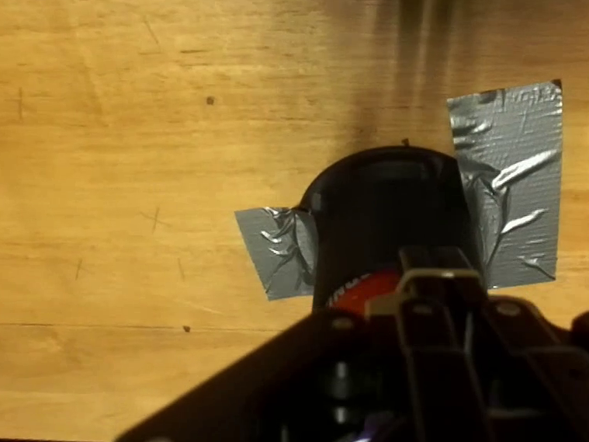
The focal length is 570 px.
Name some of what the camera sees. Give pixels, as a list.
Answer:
- pale rubber band (444, 273)

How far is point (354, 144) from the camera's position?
270 millimetres

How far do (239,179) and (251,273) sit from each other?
0.224 feet

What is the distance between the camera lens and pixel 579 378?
0.306 ft

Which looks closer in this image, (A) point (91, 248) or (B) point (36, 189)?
(B) point (36, 189)

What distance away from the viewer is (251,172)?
0.944ft

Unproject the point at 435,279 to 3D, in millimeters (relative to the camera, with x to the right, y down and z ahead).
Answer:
(35, 15, 141)

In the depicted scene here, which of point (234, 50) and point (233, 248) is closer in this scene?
point (234, 50)

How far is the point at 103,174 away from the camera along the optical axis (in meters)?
0.300

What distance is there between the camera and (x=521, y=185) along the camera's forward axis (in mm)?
274

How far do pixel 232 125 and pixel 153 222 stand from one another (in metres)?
0.082

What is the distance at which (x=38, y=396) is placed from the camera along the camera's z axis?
0.449m

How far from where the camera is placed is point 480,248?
0.974 feet

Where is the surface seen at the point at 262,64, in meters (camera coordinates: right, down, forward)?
(-0.014, -0.068, 0.248)

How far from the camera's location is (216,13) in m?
0.235

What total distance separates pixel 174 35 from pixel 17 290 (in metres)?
0.214

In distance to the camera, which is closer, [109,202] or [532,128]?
[532,128]

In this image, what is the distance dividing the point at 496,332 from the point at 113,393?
1.254ft
